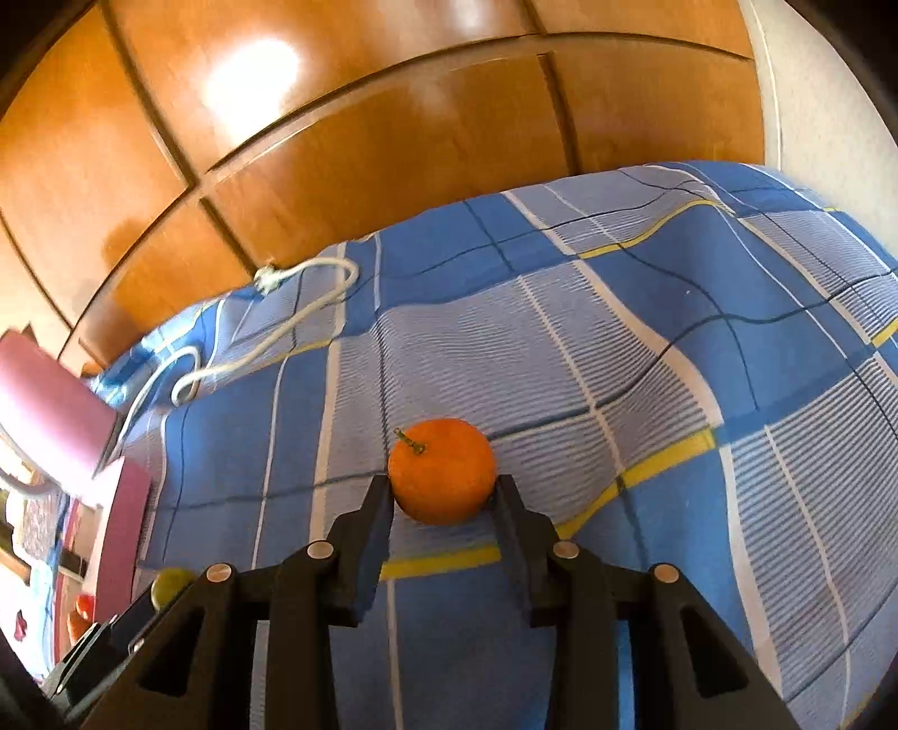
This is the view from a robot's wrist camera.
Query: Would a ruler show the orange fruit at (441, 467) as wider than 7 cm?
[1] Yes [2] No
Result: [2] No
Query: Of the two, the blue checked cloth at (672, 348) and the orange fruit at (441, 467), which is closest to the camera?
[1] the blue checked cloth [2] the orange fruit
Result: [2] the orange fruit
Query: Straight-line distance, the blue checked cloth at (672, 348) to the orange fruit at (441, 467)?
[1] 11.5 cm [2] 5.6 cm
Result: [1] 11.5 cm
